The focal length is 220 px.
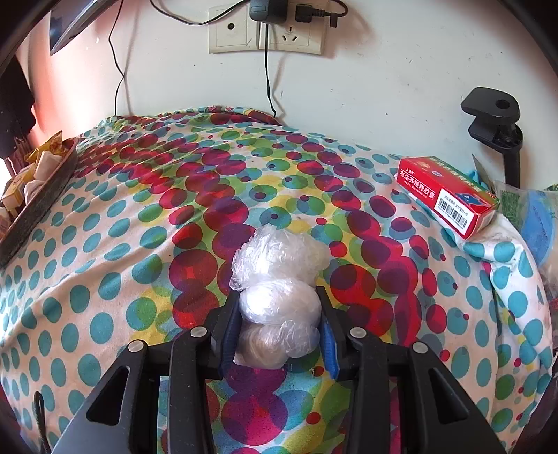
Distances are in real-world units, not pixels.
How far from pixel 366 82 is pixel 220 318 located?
395mm

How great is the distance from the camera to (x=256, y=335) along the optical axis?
3.49 inches

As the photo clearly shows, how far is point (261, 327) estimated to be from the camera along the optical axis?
0.298 feet

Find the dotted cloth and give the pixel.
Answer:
(140, 244)

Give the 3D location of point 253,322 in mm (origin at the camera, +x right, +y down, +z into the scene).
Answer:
(-12, 40, 94)

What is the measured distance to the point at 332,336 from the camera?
7.6 cm

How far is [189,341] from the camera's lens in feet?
0.227

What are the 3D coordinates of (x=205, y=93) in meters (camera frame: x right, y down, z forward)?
(-0.160, -0.312, 0.371)

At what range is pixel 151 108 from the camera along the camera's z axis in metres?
0.428

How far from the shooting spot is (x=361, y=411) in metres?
0.040

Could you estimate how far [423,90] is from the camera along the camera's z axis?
0.240 metres

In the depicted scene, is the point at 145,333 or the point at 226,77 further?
the point at 226,77

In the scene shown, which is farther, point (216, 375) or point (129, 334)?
point (129, 334)

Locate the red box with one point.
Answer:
[446,195]

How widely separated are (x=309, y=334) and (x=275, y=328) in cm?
1.6

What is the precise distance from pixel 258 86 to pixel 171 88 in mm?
226

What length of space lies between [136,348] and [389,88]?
1.431 ft

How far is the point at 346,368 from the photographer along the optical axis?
0.063 meters

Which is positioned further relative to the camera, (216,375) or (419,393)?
(216,375)
